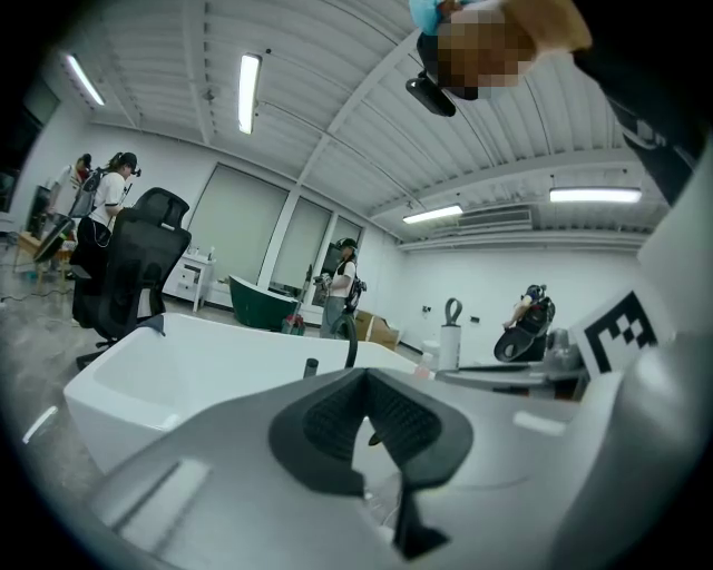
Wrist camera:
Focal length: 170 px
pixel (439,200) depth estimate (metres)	2.60
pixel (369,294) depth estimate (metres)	4.05
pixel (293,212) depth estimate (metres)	3.06
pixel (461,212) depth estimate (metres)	2.22
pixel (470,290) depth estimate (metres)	2.97
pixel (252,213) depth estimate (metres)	2.65
